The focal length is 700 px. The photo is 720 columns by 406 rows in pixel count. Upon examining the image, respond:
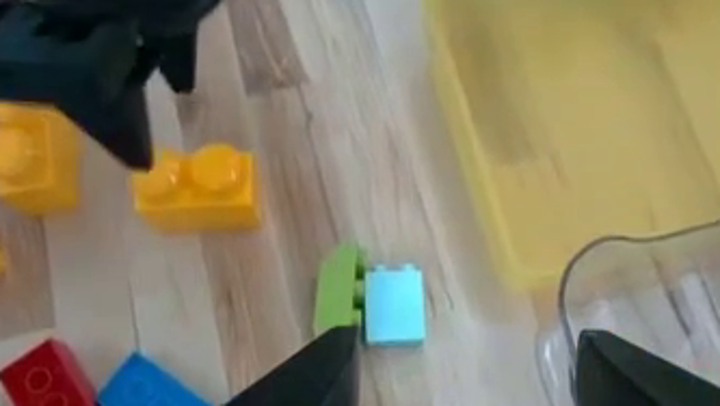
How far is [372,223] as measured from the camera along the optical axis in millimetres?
415

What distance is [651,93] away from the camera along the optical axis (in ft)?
1.432

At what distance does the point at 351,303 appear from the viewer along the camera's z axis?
1.206ft

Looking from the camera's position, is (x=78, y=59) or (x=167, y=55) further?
(x=167, y=55)

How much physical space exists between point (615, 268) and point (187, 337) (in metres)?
0.247

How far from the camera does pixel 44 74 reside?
232 millimetres

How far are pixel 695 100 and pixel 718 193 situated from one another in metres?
0.063

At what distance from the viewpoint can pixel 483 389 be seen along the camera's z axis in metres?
0.379

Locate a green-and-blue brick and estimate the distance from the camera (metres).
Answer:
(370,303), 0.376 metres

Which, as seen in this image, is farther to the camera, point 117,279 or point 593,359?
point 117,279

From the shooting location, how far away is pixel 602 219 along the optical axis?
16.15 inches

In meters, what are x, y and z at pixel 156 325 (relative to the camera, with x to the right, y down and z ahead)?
(-0.113, 0.069, 0.399)

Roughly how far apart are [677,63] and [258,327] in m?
0.310

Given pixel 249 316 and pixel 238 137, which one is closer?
pixel 249 316

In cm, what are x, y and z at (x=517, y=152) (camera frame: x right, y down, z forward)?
(9.7, -3.1, 42.6)

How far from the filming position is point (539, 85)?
0.441 m

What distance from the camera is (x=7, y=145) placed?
0.381 m

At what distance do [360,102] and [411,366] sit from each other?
0.166 meters
